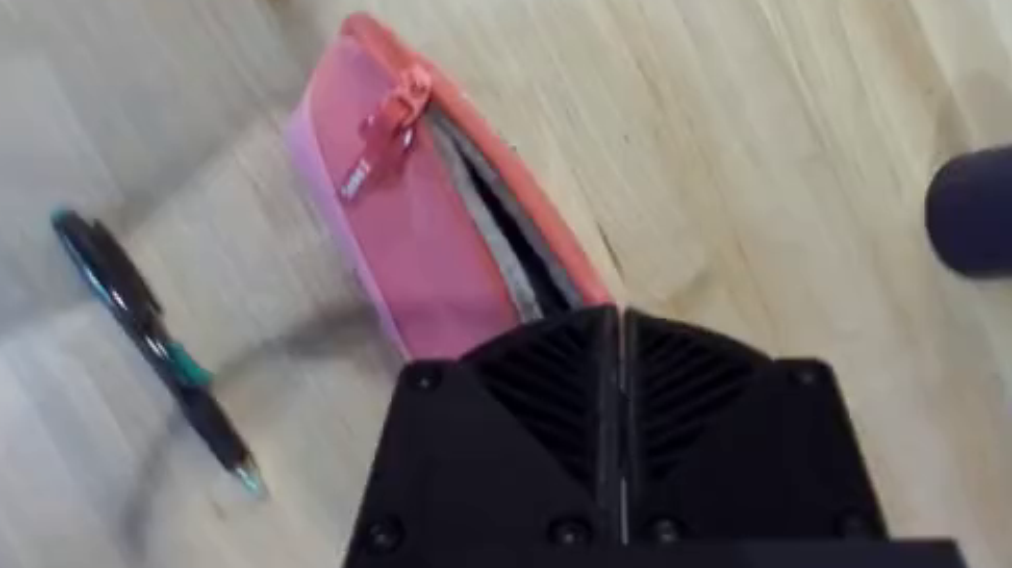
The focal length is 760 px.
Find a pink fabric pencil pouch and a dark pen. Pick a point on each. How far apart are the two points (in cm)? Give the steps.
Pink fabric pencil pouch: pixel (448, 227), depth ≈ 27.8 cm
Dark pen: pixel (111, 275), depth ≈ 31.5 cm
Difference in the image plane ≈ 14.9 cm
Depth difference = 31.5 - 27.8 = 3.7 cm
Straight-line distance = √(difference in the image plane² + depth difference²) = √(14.9² + 3.7²) = 15.4 cm
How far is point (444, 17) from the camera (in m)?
0.366
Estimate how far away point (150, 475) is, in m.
0.324
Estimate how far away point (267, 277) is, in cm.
34.0
